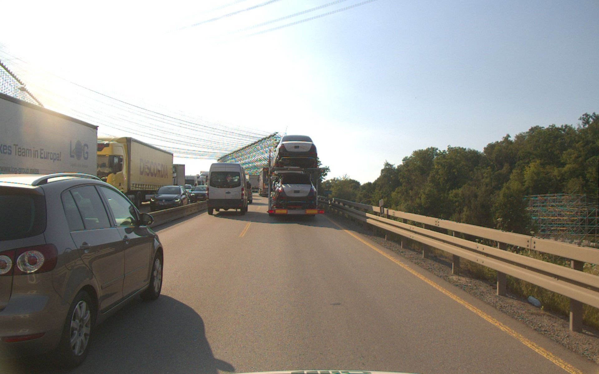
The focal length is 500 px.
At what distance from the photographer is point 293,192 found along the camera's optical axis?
2205 cm

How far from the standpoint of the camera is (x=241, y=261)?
10401 millimetres

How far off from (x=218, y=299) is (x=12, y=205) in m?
3.69

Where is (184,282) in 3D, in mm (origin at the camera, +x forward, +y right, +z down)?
(7995, -1904, 1494)

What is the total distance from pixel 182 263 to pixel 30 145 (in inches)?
383

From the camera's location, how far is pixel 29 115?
16662 millimetres

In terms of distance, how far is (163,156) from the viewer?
3787 centimetres

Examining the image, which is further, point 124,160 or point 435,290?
point 124,160

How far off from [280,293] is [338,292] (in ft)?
2.83

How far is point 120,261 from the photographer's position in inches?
206

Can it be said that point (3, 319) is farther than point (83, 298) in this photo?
No

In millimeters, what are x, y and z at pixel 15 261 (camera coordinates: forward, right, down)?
(3335, -1911, 488)

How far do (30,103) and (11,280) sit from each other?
591 inches

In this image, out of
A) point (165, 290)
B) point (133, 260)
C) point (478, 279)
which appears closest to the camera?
point (133, 260)

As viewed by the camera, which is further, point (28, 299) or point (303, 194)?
point (303, 194)

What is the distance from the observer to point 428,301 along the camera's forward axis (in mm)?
6939

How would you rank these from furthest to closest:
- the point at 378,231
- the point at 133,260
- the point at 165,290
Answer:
the point at 378,231
the point at 165,290
the point at 133,260

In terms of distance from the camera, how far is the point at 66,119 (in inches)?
767

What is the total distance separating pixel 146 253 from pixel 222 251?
5953 millimetres

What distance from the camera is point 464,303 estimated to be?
6.90 meters

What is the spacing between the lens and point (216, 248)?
12576mm

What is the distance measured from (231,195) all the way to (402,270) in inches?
670

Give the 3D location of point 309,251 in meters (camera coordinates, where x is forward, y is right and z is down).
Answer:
(12.18, 0.14, 1.57)
